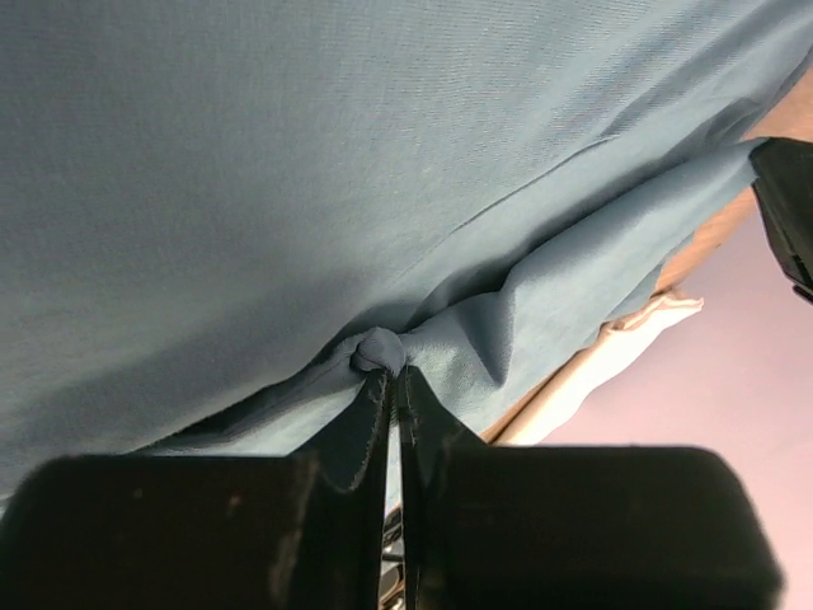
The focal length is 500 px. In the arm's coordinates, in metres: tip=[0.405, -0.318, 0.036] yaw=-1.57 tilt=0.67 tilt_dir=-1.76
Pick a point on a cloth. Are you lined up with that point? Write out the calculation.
Cloth: at (376, 346)
Spot straight below the gripper: (365, 333)
Offset right in the picture ≈ -0.004 m
Offset up in the picture ≈ 0.010 m, after correcting for the viewing angle (in raw pixels, the point is below the landing spot)
Picture right, in the arm's axes = (cos(yaw), sin(yaw)) = (cos(-1.57), sin(-1.57)) = (0.001, -1.000)
Picture up, in the arm's axes = (-sin(yaw), cos(yaw)) = (1.000, 0.001)
Move = offset right × picture right + offset up × picture up = -0.004 × (0.001, -1.000) + 0.010 × (1.000, 0.001) = (0.010, 0.004) m
Goal = tip + move = (0.405, -0.318) + (0.010, 0.004) = (0.415, -0.314) m
Length of the move = √(0.010² + 0.004²) = 0.011 m
Lined up (within 0.02 m)? 0.011 < 0.02, so yes
